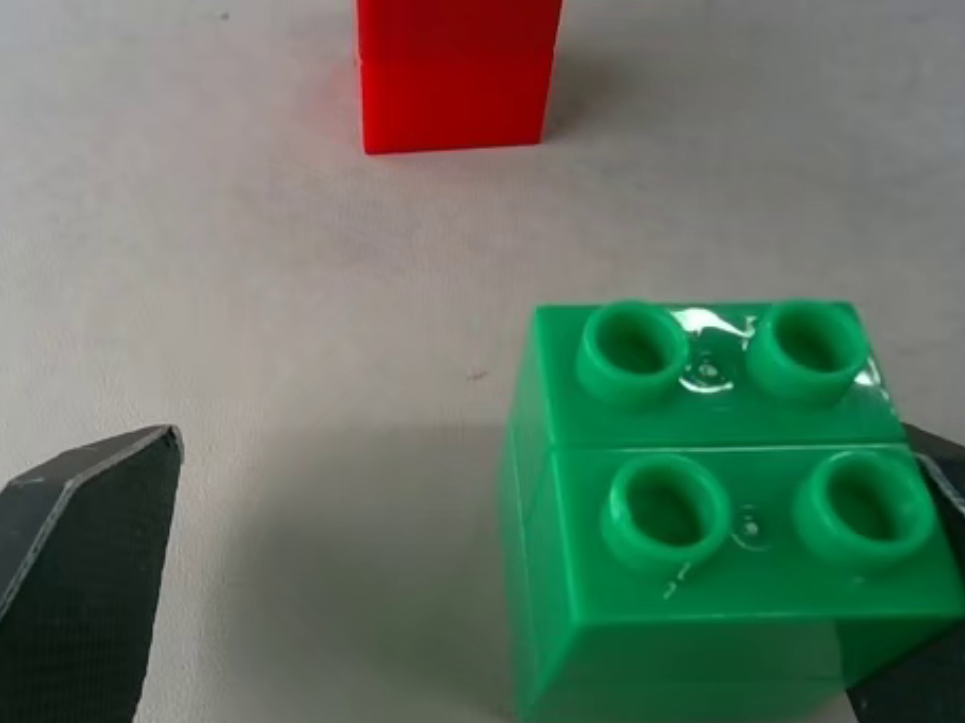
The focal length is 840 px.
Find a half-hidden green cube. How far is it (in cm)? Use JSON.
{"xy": [726, 545], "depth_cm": 7.2}
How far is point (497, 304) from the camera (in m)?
0.128
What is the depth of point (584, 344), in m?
0.079
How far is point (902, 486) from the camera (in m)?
0.072
